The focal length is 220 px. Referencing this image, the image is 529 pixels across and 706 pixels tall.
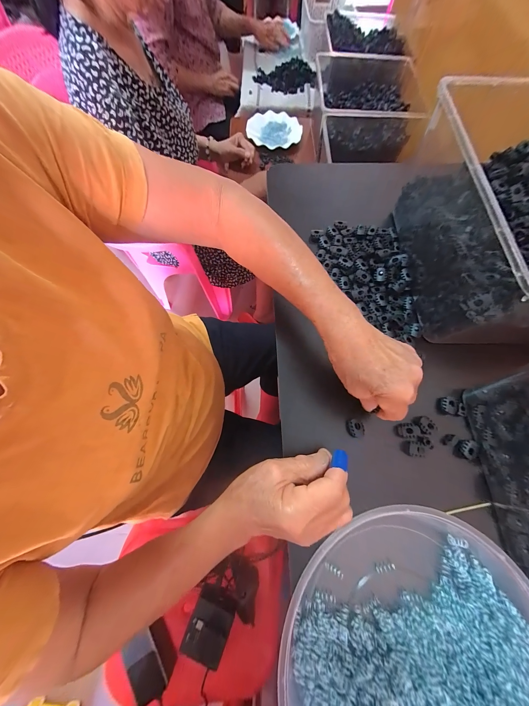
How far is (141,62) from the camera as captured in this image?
495mm

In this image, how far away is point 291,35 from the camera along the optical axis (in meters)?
1.034

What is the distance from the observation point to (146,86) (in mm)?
476

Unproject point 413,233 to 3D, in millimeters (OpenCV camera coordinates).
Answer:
(230, -184, 348)

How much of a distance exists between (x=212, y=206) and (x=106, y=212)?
9.6 centimetres

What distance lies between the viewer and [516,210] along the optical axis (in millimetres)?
283

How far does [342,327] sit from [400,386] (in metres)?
0.070

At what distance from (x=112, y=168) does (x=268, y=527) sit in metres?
0.313

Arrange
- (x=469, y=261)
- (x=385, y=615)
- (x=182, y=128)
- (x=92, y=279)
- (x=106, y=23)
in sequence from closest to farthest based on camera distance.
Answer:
1. (x=92, y=279)
2. (x=385, y=615)
3. (x=469, y=261)
4. (x=106, y=23)
5. (x=182, y=128)

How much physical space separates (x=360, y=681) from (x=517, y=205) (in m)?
0.529

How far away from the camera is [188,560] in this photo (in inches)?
8.30

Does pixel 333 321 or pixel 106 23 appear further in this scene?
pixel 106 23

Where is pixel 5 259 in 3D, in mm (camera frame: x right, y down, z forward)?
(-157, -57, 136)

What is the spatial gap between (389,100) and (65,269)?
103.7 centimetres

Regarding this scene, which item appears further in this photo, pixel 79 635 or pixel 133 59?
pixel 133 59

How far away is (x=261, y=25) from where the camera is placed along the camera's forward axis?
978mm

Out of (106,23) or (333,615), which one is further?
(106,23)

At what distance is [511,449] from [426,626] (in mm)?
200

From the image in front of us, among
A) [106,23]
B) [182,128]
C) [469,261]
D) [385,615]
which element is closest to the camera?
[385,615]

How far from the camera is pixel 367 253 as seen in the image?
1.098ft

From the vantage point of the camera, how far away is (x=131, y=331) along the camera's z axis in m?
0.222

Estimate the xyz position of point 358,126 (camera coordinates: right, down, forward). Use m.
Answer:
(0.273, -0.659, 0.655)

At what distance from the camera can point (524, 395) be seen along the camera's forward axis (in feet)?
0.855
